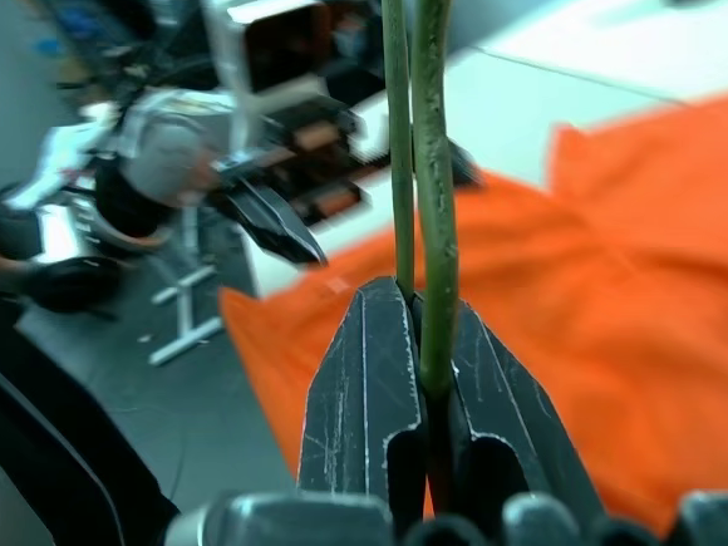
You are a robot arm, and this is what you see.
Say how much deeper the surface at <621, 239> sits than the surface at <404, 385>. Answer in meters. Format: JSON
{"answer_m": 0.223}
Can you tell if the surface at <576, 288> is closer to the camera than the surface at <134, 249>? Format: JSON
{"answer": true}
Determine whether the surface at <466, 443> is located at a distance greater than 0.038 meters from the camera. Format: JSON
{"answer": true}
